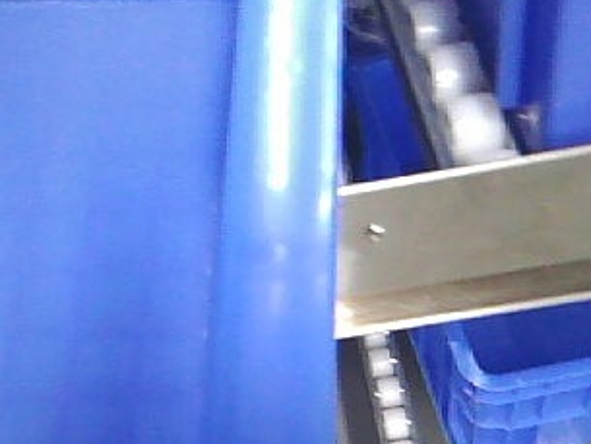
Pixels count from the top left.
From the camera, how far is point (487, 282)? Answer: 18.1 inches
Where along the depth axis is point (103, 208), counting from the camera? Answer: 11.6 inches
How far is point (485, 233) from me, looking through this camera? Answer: 17.2 inches
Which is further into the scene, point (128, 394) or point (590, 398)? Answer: Point (590, 398)
